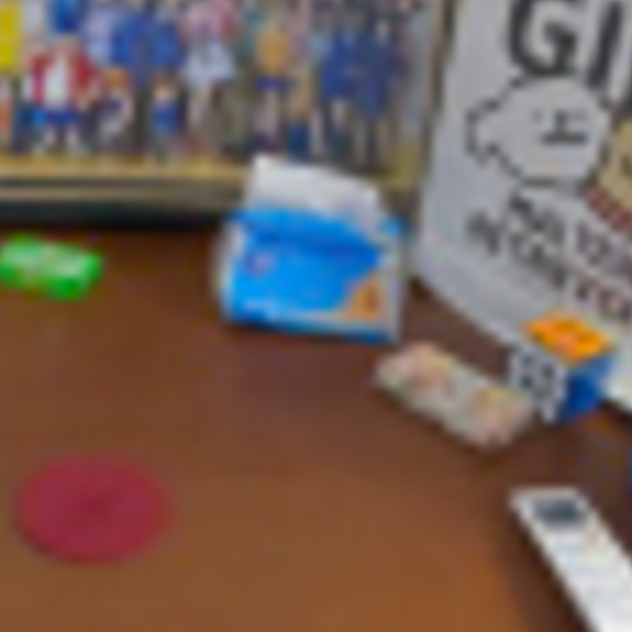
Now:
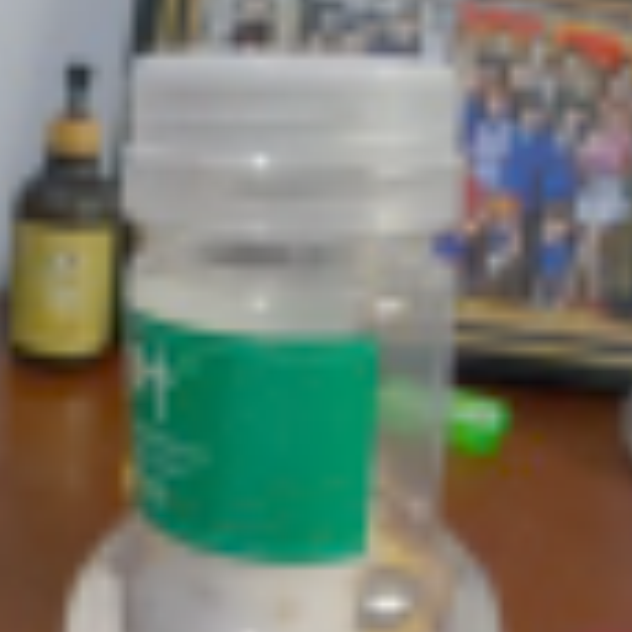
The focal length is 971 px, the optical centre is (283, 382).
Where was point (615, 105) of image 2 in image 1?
out of view
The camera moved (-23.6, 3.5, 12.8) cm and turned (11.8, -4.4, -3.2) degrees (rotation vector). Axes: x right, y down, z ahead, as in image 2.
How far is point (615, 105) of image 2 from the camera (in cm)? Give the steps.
In image 1: out of view, so can't triangulate
Depth ≈ 70.2 cm
